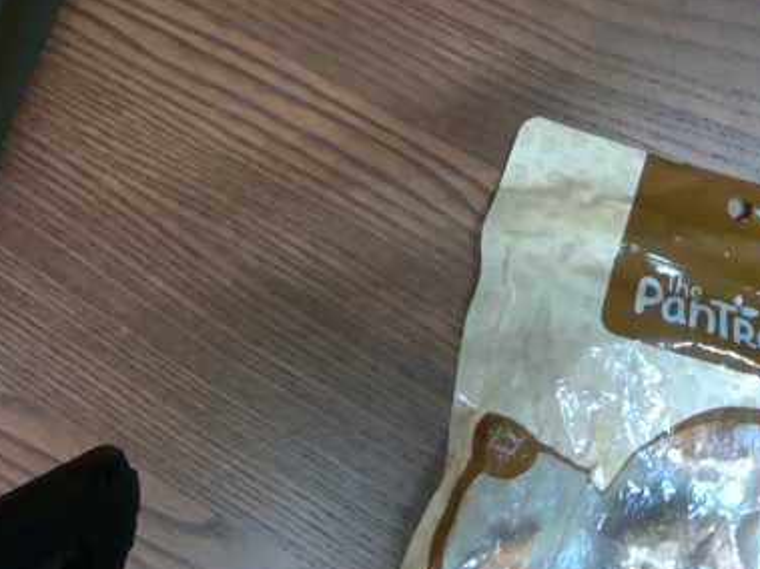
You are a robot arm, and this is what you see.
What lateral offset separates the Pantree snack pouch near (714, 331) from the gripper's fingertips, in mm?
right by 75 millimetres

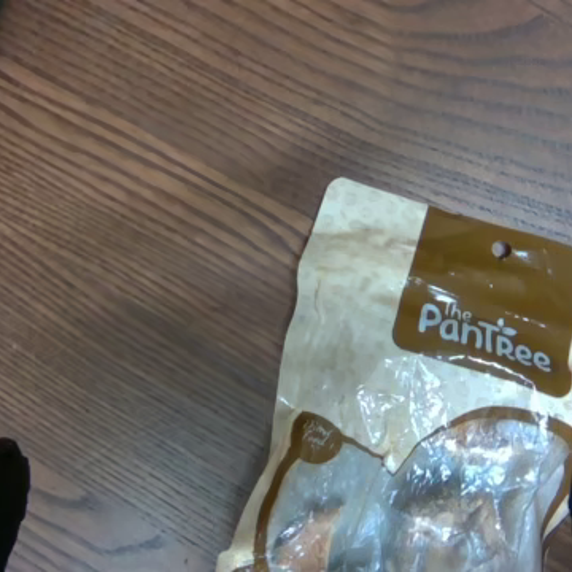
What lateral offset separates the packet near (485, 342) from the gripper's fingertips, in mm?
right by 75 millimetres

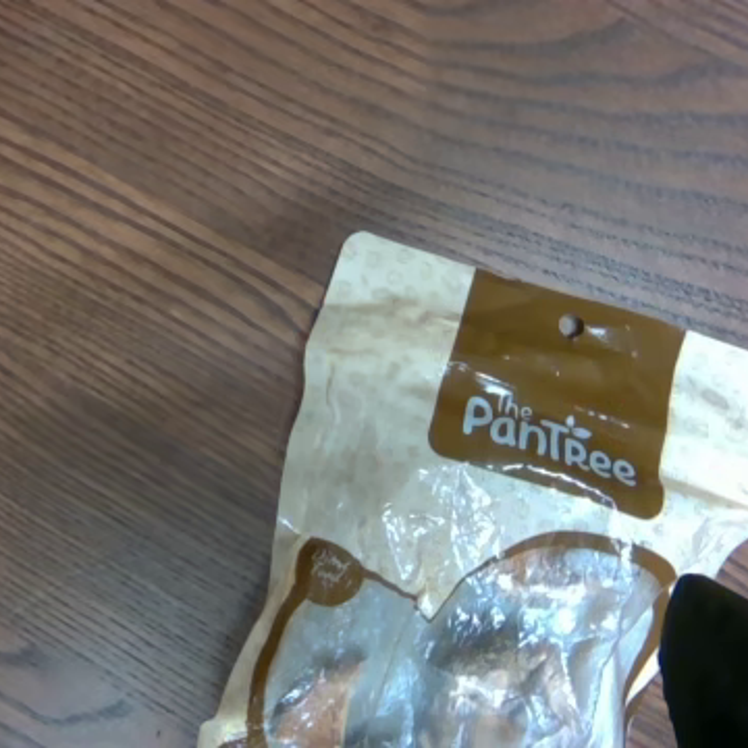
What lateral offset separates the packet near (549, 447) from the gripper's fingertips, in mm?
right by 75 millimetres

